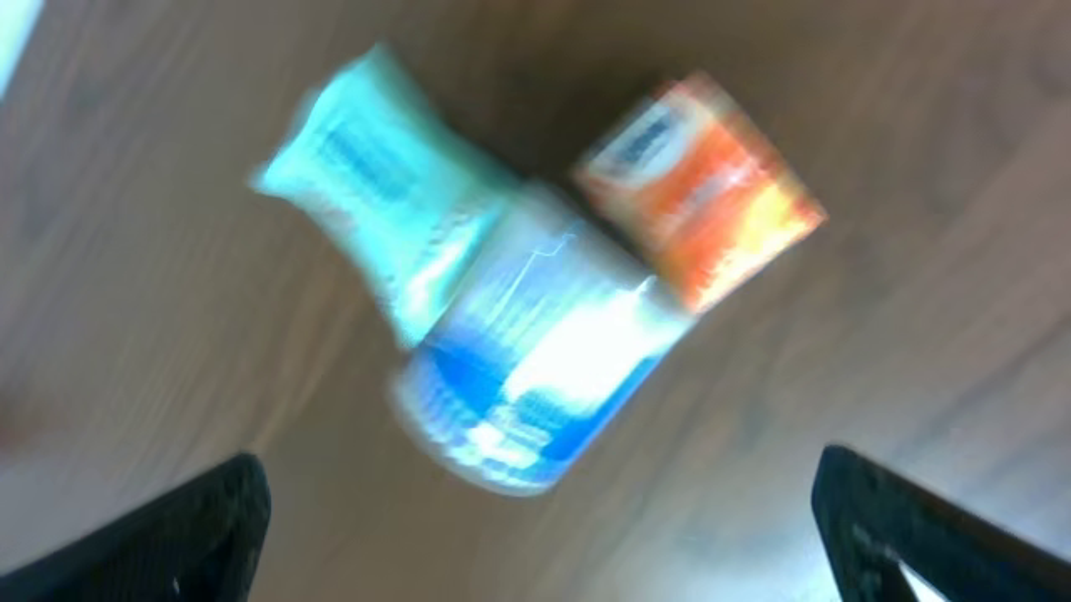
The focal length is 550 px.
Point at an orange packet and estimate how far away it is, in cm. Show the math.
Location: (686, 178)
Endpoints: (632, 118), (760, 268)
Size in pixels = √((760 - 632)² + (268 - 118)²) = 197 px
Physical size ≈ 7.4 cm
Depth = focal length · physical size / size in pixels = 550 · 7.4 / 197 = 20.7 cm
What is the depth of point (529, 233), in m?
0.173
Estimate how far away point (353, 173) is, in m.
0.254
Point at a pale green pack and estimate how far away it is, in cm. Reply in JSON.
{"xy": [392, 183], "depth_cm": 24.9}
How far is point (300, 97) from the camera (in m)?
0.300
